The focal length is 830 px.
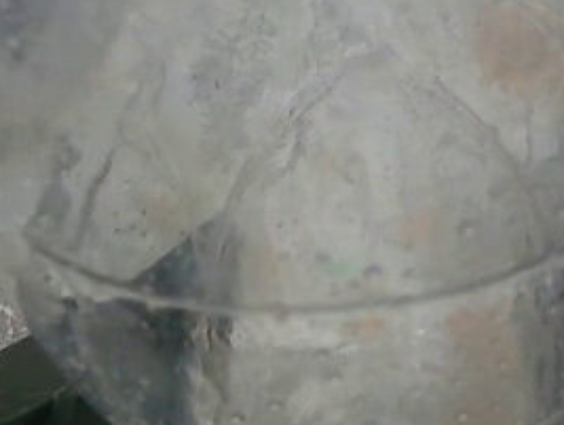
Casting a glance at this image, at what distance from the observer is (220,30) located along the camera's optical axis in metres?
0.306

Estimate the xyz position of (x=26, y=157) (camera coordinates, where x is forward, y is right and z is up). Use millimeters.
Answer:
(310, -91, 20)

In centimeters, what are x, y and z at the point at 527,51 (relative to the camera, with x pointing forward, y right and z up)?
(30.2, 9.3, 6.1)

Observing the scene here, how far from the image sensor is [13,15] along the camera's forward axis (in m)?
0.320

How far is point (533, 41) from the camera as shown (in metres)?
0.303

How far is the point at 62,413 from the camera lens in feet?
0.259

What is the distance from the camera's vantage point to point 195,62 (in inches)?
12.01

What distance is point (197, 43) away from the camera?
30.7cm

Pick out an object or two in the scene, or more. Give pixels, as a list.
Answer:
- clear bottle [358,165]

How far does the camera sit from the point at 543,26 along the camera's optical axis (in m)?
0.303

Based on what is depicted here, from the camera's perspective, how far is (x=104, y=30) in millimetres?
314
